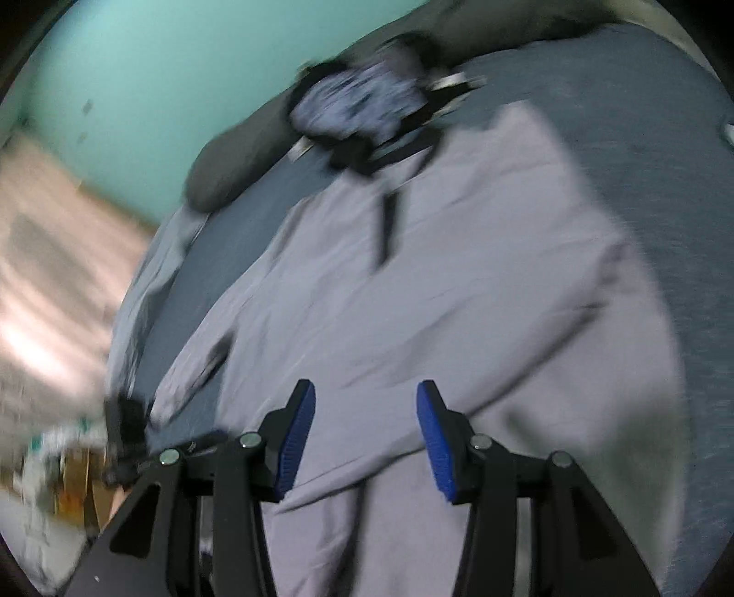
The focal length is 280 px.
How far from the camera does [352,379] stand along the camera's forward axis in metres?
0.267

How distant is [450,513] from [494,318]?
0.153 meters

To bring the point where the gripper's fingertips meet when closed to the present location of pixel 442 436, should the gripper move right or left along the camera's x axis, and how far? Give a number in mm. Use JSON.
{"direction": "right", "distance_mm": 24}

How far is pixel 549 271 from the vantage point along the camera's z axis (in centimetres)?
19.2

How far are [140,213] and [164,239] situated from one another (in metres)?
0.711

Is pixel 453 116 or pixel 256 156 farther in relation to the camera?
pixel 256 156

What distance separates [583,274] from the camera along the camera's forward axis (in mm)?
165

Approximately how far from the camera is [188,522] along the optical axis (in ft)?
0.167

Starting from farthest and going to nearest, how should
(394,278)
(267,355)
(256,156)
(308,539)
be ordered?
1. (256,156)
2. (267,355)
3. (394,278)
4. (308,539)

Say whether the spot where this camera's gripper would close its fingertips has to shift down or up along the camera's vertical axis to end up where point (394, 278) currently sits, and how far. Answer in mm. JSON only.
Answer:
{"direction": "up", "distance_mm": 75}

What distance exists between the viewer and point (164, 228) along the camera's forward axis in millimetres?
1231

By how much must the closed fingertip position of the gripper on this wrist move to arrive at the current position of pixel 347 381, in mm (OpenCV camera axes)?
(-18, 29, 139)

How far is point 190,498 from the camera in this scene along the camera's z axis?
0.196ft

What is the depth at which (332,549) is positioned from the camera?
0.592 ft

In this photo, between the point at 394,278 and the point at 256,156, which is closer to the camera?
the point at 394,278

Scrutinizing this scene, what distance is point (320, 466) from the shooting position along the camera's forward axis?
0.777ft

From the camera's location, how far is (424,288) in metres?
0.263

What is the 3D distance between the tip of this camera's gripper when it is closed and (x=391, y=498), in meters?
0.123

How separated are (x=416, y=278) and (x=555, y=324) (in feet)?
0.461

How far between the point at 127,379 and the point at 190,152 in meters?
1.103

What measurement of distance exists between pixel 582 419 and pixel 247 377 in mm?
381

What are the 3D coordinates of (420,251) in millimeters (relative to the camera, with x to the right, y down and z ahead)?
(57, -66, 284)

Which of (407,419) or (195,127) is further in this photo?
(195,127)

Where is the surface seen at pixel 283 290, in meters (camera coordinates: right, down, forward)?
(-0.118, -0.035, 0.392)

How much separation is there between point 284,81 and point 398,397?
3.767ft

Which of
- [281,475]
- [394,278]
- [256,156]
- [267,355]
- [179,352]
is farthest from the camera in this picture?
[256,156]

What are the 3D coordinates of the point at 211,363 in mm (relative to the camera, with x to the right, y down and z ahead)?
(-274, 88, 444)
